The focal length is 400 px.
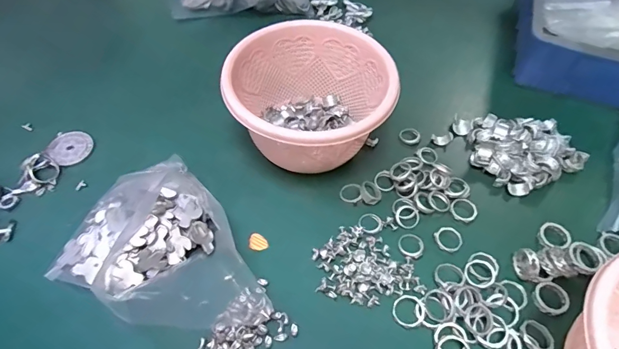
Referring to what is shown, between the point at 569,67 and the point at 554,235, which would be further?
the point at 569,67

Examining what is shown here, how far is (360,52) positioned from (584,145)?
0.255 m

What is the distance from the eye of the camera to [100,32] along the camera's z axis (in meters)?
0.509

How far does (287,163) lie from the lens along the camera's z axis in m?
0.372

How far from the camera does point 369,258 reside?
0.331m

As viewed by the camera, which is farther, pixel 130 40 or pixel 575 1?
pixel 130 40

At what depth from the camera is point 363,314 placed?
12.21 inches

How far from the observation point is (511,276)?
1.076 feet

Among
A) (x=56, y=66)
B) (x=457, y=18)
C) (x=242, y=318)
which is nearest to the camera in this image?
(x=242, y=318)

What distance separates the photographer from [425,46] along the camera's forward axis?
52.7 centimetres

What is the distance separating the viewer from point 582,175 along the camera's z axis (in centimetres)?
39.0

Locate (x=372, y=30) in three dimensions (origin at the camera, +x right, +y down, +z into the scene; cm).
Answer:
(8.5, -19.3, 53.0)

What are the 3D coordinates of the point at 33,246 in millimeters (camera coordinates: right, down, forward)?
(-239, 62, 342)

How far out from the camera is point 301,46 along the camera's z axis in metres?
0.404

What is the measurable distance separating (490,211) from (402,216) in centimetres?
8.4

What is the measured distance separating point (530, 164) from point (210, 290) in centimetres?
31.5

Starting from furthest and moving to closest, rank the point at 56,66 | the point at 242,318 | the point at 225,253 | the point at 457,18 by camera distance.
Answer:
1. the point at 457,18
2. the point at 56,66
3. the point at 225,253
4. the point at 242,318

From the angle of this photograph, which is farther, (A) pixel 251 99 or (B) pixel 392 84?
(A) pixel 251 99

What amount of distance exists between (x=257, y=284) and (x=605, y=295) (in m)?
0.236

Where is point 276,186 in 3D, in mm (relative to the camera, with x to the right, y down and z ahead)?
(-32, 12, 378)

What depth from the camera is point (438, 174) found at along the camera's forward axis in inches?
14.91

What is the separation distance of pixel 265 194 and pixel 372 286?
129mm

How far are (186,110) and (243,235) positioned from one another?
0.702ft
